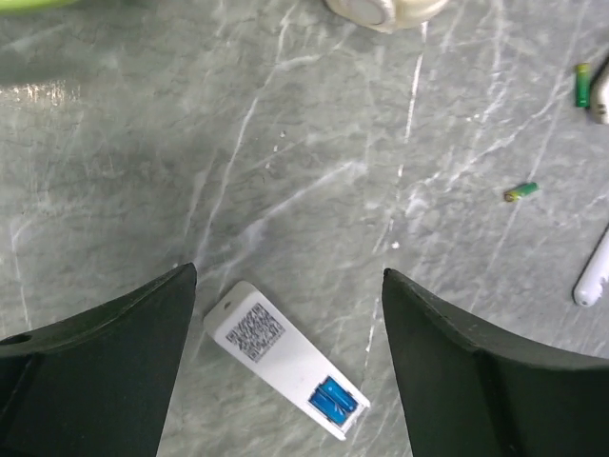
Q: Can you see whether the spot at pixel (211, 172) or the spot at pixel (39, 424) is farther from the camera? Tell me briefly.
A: The farther one is the spot at pixel (211, 172).
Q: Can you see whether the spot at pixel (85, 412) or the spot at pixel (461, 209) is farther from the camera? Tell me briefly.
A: The farther one is the spot at pixel (461, 209).
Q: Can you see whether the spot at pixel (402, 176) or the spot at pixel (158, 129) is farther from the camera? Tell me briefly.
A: The farther one is the spot at pixel (402, 176).
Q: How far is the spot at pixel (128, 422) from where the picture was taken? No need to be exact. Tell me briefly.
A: Depth: 9 centimetres.
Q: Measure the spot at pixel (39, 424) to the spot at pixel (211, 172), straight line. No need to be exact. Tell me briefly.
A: 15 centimetres or so.
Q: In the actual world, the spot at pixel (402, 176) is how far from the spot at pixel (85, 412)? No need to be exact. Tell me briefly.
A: That's roughly 25 centimetres.
